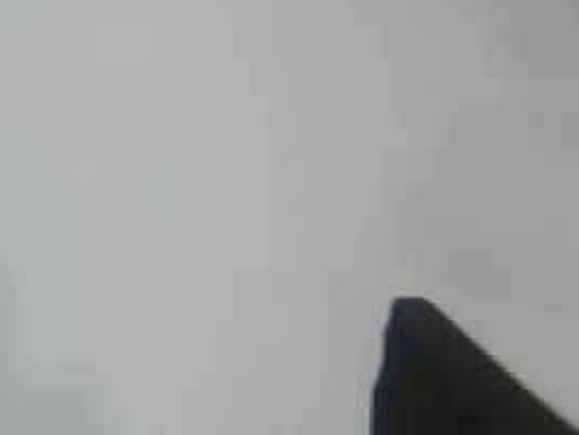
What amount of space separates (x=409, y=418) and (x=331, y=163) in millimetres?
312

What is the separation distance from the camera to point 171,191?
40.8 centimetres

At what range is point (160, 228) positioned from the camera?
0.399m

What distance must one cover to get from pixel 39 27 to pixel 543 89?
8.34 inches

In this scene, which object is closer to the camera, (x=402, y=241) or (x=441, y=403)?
(x=441, y=403)

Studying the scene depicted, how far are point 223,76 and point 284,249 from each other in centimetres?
8.6

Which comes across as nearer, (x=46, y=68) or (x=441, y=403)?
(x=441, y=403)

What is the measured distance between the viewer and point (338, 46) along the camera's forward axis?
1.475 feet

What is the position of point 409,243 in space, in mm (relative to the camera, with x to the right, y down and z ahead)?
(43, 9, 399)

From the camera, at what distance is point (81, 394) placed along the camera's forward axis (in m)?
0.363

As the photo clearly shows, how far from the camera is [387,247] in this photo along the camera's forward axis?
1.304ft

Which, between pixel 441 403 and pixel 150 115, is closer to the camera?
pixel 441 403

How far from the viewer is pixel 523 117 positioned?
431mm

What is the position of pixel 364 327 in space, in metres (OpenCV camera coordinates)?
(0.025, 0.037, 0.380)

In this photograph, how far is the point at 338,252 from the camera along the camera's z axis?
15.58 inches

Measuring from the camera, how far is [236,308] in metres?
0.382

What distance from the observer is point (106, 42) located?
1.473 feet

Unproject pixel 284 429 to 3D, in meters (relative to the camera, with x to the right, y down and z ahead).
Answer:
(-0.003, 0.068, 0.360)

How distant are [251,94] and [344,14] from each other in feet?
0.195

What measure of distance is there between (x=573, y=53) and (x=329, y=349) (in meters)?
0.169

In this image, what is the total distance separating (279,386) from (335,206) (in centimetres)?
7.5
